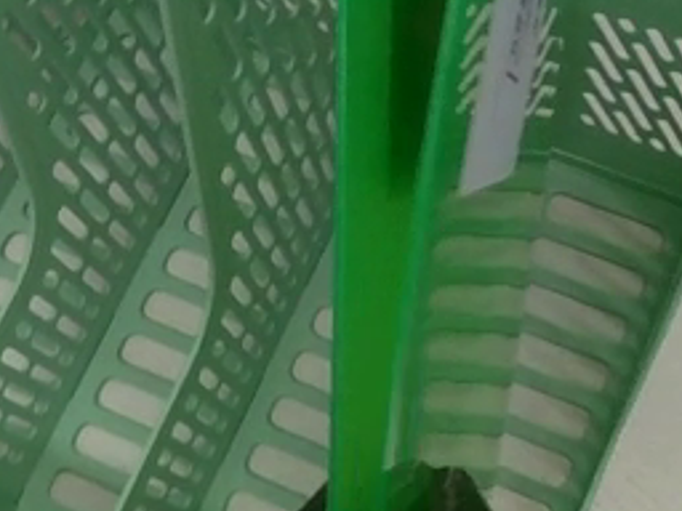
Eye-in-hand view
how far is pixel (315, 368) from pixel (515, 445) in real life About 100 millimeters apart.
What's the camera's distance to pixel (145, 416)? Pixel (145, 416) sits about 495 millimeters away.
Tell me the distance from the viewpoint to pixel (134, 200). About 492 millimeters.
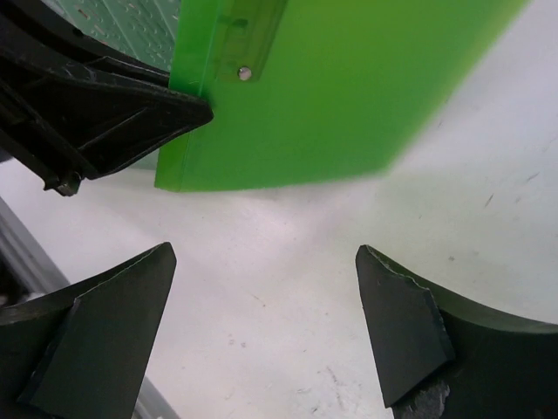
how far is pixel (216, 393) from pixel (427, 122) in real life About 385 millimeters apart.
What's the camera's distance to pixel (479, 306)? Pixel (479, 306) sits about 82 millimeters away.
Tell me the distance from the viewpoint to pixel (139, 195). About 532 millimeters.
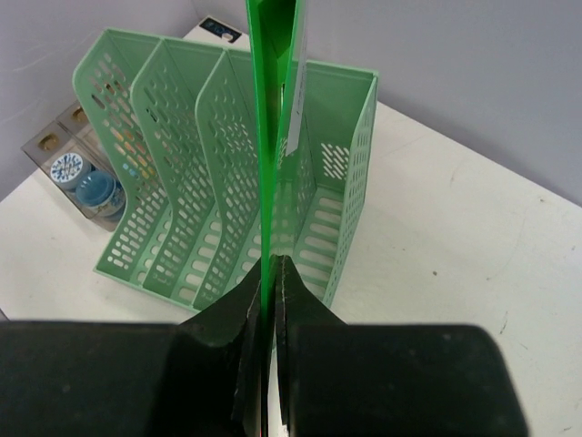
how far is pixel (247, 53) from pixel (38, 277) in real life About 532 millimeters apart.
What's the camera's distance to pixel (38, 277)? Pixel (38, 277) sits about 608 millimeters away.
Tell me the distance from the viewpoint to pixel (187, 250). About 572 millimeters.
